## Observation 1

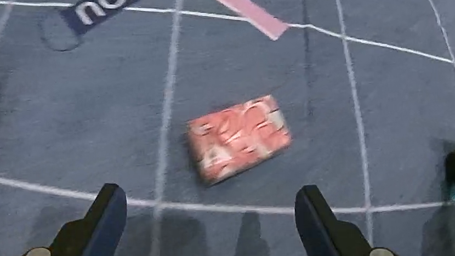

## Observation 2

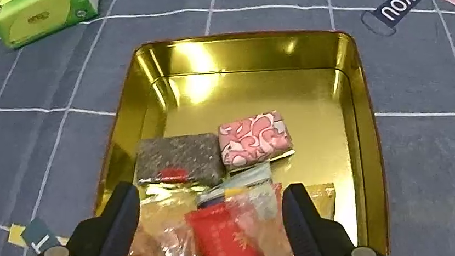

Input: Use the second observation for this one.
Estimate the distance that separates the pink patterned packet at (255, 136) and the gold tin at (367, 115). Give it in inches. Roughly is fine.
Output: approx 3 inches
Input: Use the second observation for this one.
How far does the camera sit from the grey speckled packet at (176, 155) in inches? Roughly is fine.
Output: 9 inches from the camera.
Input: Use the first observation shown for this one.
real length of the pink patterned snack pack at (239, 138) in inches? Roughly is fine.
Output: Somewhere around 2 inches.
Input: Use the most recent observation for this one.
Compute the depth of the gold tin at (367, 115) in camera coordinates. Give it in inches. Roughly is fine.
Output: I'd say 8 inches.
